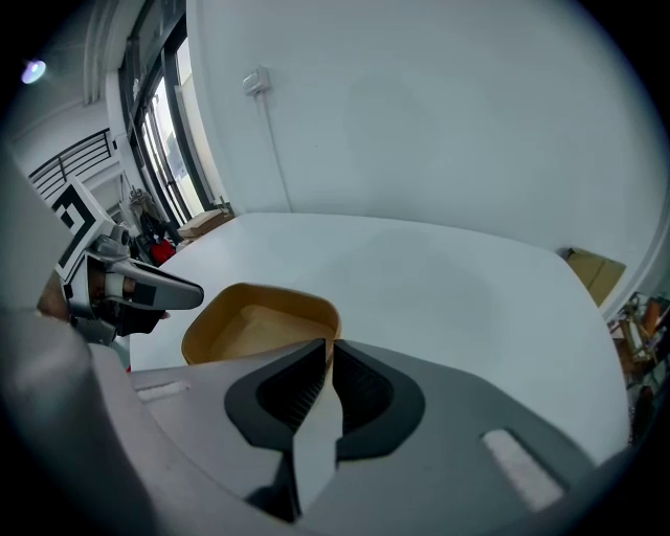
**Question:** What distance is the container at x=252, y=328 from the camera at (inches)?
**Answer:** 6.7 in.

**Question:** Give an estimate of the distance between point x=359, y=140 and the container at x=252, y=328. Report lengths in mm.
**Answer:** 487 mm.

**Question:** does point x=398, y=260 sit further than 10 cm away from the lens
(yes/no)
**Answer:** Yes.

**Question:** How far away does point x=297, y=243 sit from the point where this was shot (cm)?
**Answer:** 36.2 cm.

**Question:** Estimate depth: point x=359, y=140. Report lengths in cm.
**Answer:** 36.8 cm.

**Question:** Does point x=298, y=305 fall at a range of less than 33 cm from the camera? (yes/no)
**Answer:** Yes.

